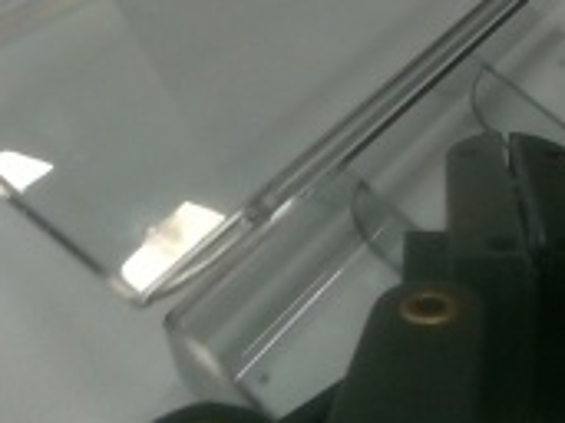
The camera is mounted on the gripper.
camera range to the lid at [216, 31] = 23.7 cm
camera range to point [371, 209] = 19.1 cm
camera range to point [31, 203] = 20.5 cm
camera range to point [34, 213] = 20.3 cm
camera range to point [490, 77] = 21.3 cm
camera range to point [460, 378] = 6.1 cm
